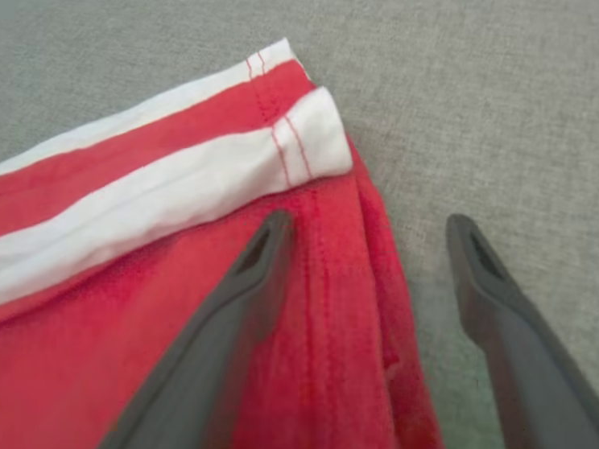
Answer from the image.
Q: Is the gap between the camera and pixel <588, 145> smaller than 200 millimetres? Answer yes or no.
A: yes
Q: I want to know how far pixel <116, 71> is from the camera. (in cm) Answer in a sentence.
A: In this image, the depth of pixel <116, 71> is roughly 19.8 centimetres.
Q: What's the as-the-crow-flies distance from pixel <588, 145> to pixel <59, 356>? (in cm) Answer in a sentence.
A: The Euclidean distance from pixel <588, 145> to pixel <59, 356> measures 17.5 centimetres.
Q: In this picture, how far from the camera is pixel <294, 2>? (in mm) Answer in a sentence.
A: The estimated depth of pixel <294, 2> from the camera is 190 millimetres.
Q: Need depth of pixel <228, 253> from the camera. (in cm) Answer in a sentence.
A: Pixel <228, 253> has a depth from the camera of 12.3 centimetres.
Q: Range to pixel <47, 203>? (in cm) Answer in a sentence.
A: From the viewpoint of this photo, pixel <47, 203> is 14.7 centimetres away.
